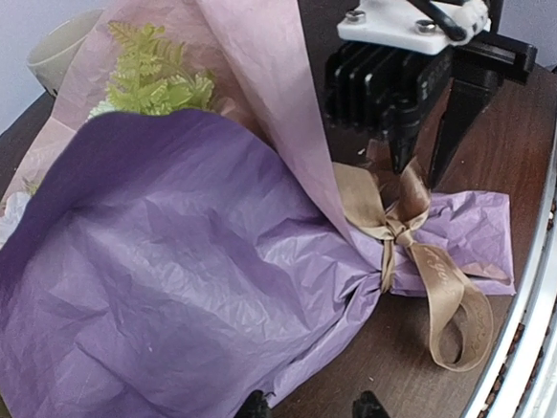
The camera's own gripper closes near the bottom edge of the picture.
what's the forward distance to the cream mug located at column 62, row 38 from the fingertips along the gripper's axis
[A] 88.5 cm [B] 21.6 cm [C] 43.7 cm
B

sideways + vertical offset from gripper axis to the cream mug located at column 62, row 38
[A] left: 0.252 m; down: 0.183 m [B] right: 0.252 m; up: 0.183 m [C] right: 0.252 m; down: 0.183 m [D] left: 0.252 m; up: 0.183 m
D

